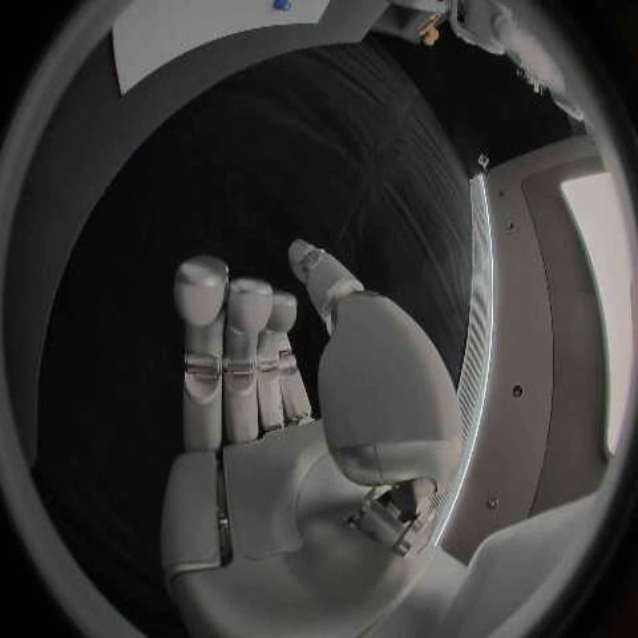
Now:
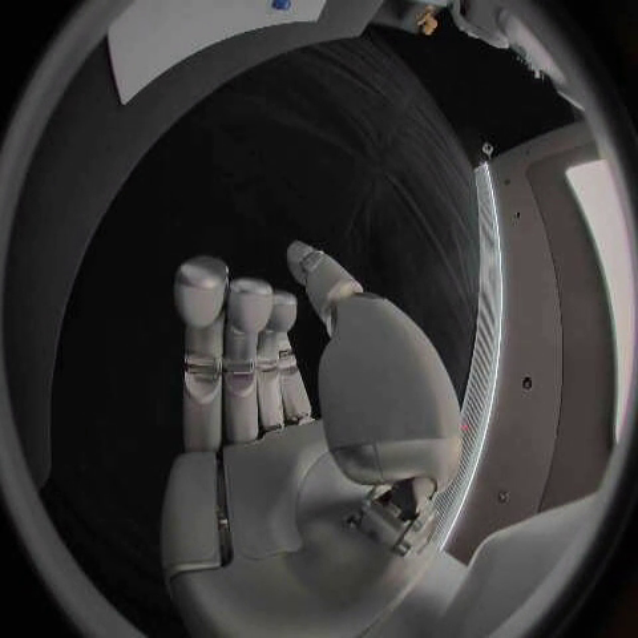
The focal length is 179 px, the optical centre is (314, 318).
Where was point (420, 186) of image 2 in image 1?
[415, 194]
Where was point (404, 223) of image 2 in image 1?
[398, 230]
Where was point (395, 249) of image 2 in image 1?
[388, 254]
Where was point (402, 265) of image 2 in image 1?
[394, 270]
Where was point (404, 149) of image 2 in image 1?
[400, 157]
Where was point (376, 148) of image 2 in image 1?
[373, 154]
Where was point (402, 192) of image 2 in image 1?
[396, 198]
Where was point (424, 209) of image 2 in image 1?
[418, 216]
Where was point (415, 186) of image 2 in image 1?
[410, 194]
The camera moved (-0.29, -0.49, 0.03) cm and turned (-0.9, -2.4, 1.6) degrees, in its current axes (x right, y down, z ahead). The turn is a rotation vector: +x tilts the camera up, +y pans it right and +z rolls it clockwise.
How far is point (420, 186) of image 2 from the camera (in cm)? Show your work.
In image 1: (415, 194)
Lens distortion: too large to triangulate
Depth: about 95.8 cm
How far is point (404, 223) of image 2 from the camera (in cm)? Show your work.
In image 1: (398, 230)
Lens distortion: too large to triangulate
Depth: about 89.0 cm
